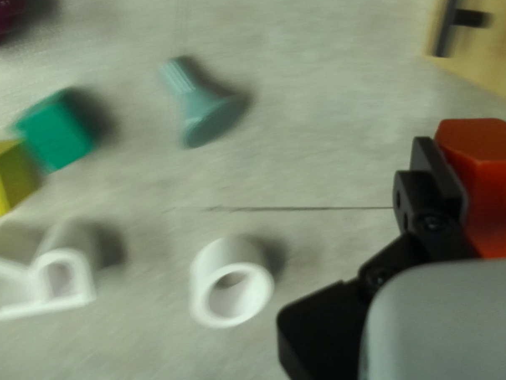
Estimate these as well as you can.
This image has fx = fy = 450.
the green block at [52, 129] est. width ... 38 mm
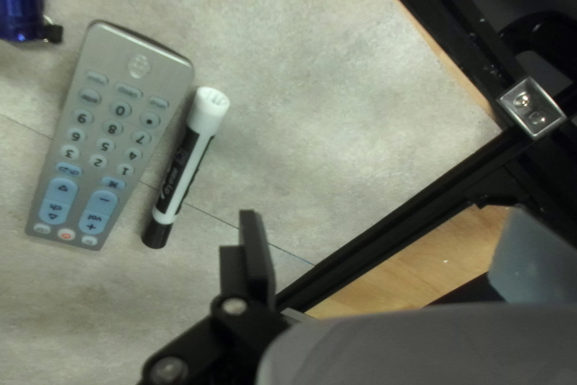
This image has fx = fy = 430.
the long grey remote est. width ... 47 mm
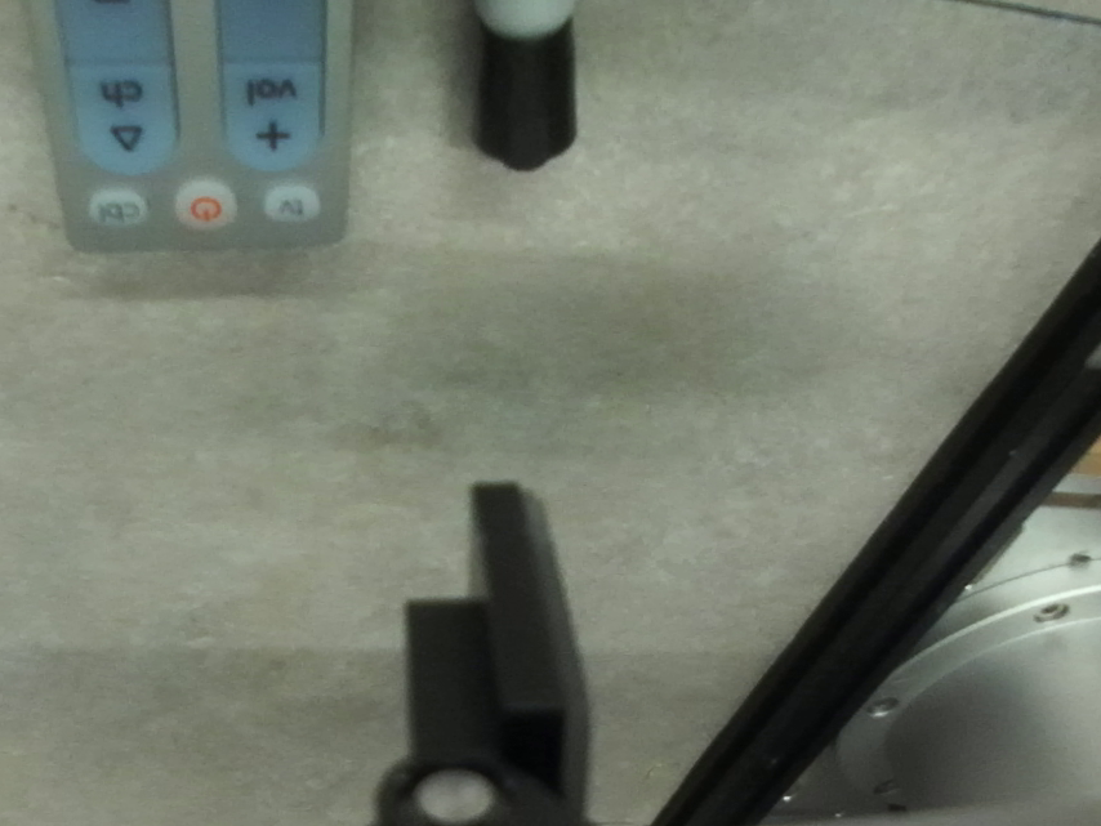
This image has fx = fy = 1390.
the black cap est. width ... 16 mm
